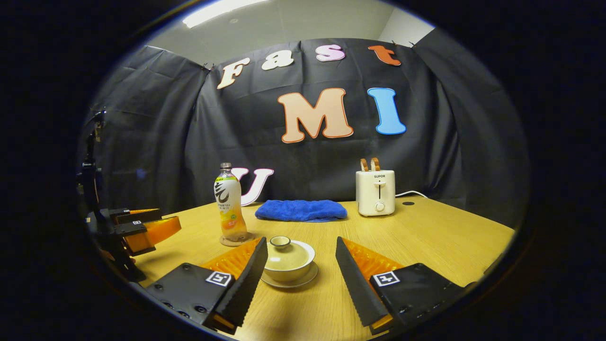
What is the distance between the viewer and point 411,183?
637 millimetres

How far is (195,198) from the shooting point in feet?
3.119

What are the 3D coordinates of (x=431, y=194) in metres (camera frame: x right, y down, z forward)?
(0.664, 0.121, 0.577)

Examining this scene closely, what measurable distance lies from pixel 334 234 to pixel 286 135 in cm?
64.3

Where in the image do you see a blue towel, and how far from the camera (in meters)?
[301,210], 0.536 meters

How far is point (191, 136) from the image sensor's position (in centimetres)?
92.2

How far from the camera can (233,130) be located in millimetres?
899

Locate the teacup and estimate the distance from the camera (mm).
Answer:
(289, 260), 170 mm

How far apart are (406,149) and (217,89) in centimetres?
146.1

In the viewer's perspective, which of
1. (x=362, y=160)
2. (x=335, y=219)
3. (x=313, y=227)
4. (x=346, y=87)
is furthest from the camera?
(x=346, y=87)

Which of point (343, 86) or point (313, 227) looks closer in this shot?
point (313, 227)

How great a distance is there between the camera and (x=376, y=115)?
683 mm

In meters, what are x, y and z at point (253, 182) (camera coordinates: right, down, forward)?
(-0.310, 0.053, 0.890)

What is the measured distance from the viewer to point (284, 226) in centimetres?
45.8

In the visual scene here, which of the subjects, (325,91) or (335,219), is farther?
(325,91)

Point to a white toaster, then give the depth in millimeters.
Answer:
[375, 193], 451 millimeters

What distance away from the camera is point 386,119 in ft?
2.181

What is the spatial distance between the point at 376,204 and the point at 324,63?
101.6 centimetres

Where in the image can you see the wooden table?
[425,237]

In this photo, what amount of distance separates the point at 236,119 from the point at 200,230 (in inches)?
32.50

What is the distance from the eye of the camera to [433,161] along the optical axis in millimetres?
569
